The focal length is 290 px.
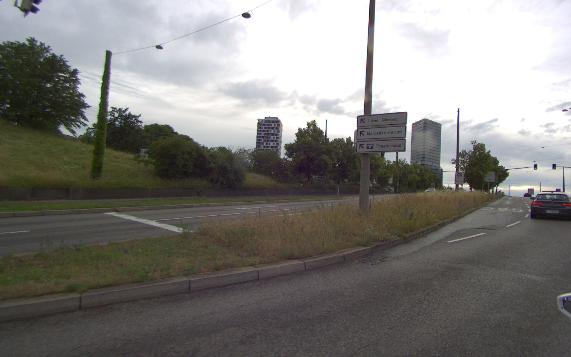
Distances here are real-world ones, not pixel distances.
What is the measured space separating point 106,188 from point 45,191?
360cm

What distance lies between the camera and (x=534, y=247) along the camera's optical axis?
746cm

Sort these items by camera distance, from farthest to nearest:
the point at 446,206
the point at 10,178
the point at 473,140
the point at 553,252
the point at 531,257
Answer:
the point at 473,140 → the point at 10,178 → the point at 446,206 → the point at 553,252 → the point at 531,257

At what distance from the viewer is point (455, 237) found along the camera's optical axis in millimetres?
8906

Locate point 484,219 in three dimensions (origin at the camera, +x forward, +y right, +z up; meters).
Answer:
(13.92, 9.34, -1.77)

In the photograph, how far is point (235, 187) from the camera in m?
32.8

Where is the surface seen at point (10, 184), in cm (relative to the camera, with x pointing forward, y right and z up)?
(1874, -1775, -25)

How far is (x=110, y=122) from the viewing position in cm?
5560

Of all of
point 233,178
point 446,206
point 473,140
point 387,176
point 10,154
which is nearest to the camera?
point 446,206

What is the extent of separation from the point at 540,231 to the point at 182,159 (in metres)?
27.4

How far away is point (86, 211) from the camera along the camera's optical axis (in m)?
12.2

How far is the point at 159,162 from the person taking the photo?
90.8ft

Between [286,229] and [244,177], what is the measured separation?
25877 mm

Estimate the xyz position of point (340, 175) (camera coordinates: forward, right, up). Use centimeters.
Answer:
(5582, 1017, 101)

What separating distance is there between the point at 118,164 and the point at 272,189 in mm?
17381

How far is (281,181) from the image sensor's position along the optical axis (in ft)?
136

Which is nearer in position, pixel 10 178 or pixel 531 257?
pixel 531 257

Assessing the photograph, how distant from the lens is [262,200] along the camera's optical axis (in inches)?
844

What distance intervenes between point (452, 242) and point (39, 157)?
98.7 ft

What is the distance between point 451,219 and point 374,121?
6126 millimetres

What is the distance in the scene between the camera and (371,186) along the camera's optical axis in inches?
2571

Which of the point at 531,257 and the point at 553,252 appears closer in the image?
the point at 531,257

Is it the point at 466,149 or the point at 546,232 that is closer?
the point at 546,232
